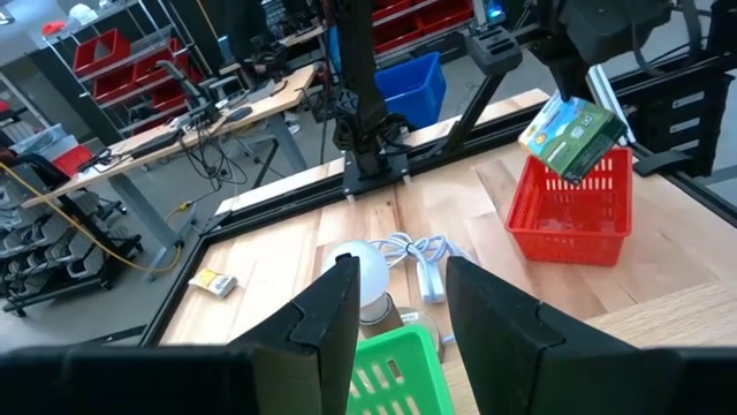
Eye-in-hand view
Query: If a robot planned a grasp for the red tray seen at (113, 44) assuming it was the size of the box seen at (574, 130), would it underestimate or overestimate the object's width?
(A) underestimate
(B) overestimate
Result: (A)
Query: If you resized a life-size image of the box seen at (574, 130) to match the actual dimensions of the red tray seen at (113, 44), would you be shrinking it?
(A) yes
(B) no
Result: (B)
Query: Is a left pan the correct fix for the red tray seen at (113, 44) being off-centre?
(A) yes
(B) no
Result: (A)
